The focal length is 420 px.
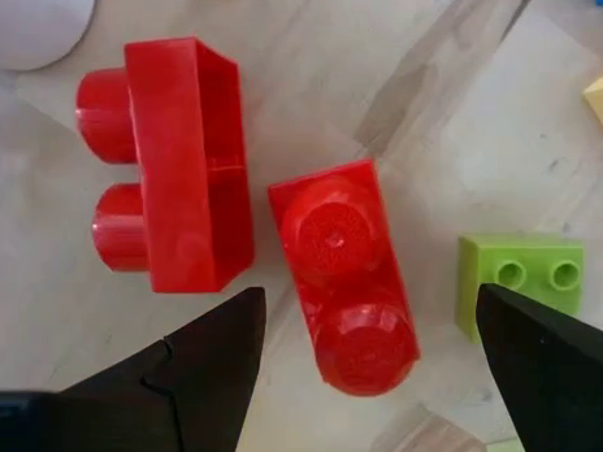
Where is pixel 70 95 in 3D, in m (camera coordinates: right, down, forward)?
(-0.072, -0.041, 0.138)

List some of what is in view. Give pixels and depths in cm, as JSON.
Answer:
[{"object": "red block", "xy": [343, 296], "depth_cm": 11.4}]

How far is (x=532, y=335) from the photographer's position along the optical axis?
78 mm

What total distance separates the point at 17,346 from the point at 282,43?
13.7 cm

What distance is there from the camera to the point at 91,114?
0.112m

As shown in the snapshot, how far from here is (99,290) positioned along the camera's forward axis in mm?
148

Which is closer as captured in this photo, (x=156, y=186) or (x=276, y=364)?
(x=156, y=186)

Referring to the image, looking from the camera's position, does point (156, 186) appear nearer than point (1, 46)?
Yes

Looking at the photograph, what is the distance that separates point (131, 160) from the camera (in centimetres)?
12.0

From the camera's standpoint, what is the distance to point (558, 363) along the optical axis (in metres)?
0.071

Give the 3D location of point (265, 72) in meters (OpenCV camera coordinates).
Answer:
(-0.011, -0.048, 0.132)

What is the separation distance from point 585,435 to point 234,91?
0.118 m

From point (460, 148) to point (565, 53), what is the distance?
0.143ft

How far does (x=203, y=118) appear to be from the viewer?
0.104 meters

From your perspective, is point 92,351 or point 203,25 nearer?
point 203,25

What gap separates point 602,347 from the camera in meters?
0.067

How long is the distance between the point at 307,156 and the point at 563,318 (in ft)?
0.281

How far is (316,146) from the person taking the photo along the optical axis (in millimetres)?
135
